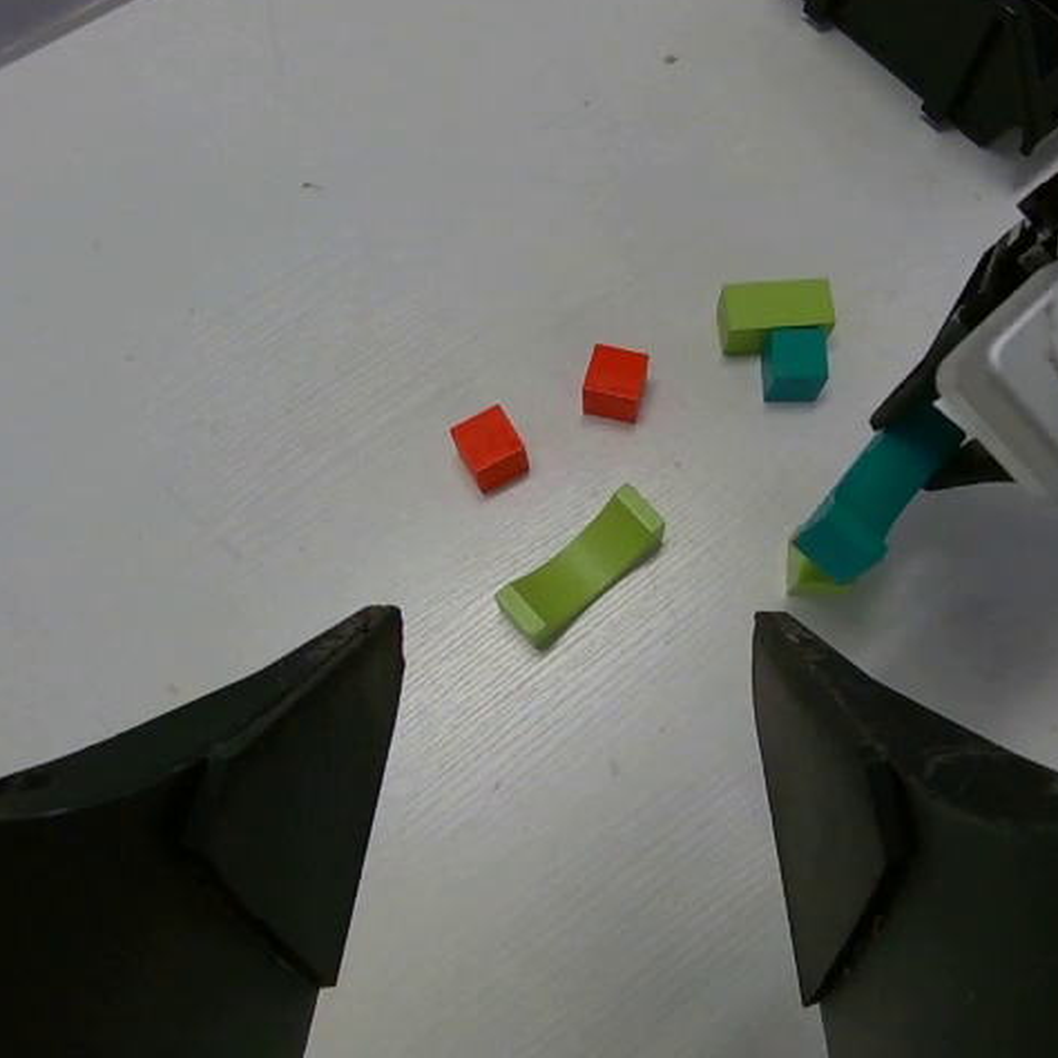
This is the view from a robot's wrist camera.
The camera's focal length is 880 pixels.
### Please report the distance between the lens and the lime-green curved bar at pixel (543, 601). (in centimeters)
37.3 centimeters

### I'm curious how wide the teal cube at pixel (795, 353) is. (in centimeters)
2.9 centimeters

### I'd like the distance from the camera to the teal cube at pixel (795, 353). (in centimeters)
39.6 centimeters

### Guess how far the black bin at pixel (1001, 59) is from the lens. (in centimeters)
41.2 centimeters

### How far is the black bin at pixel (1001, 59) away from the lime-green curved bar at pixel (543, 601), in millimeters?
335 millimeters

